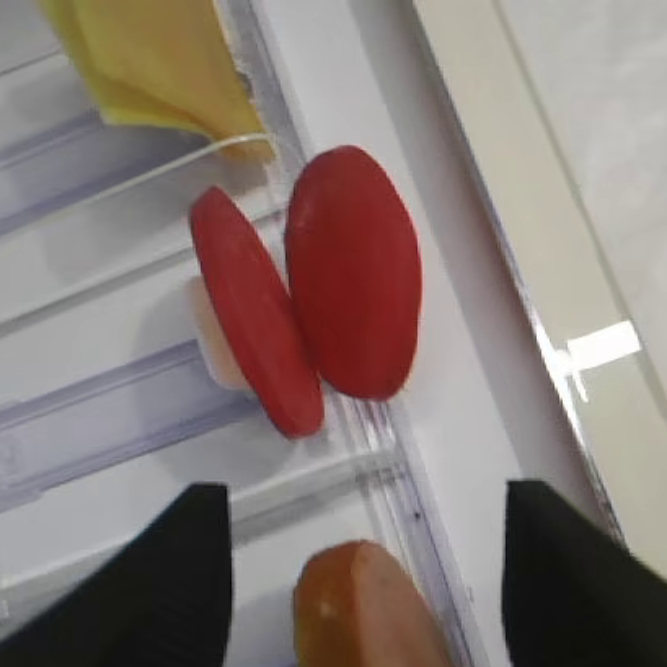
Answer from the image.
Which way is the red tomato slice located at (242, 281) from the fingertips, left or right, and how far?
0.036 meters to the left
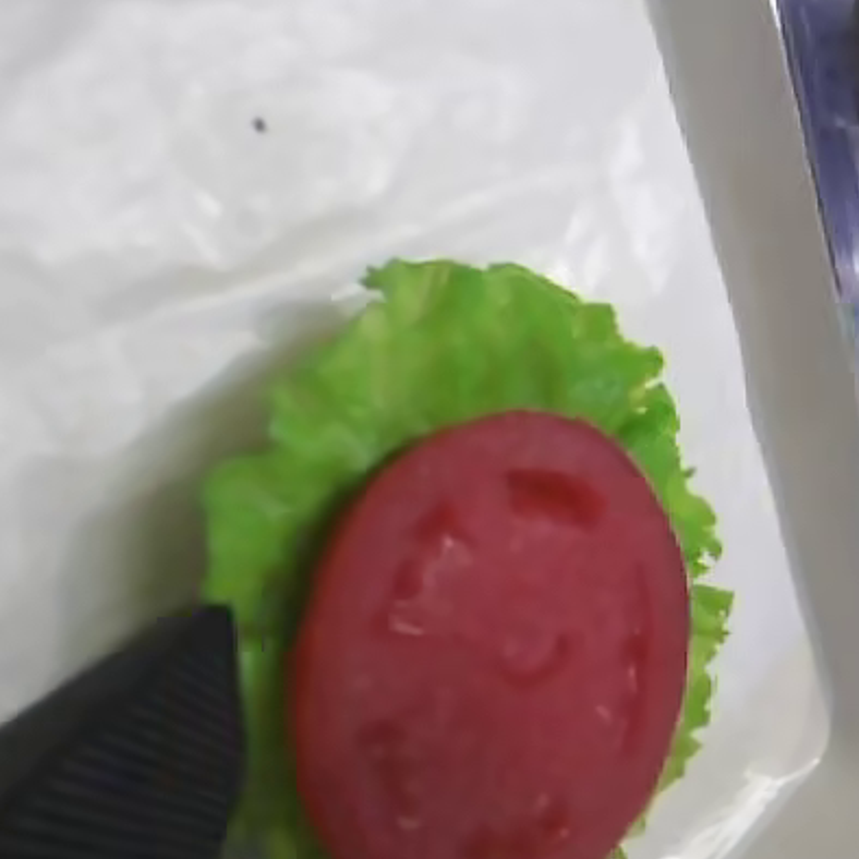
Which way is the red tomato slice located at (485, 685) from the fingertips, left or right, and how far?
0.016 meters to the left
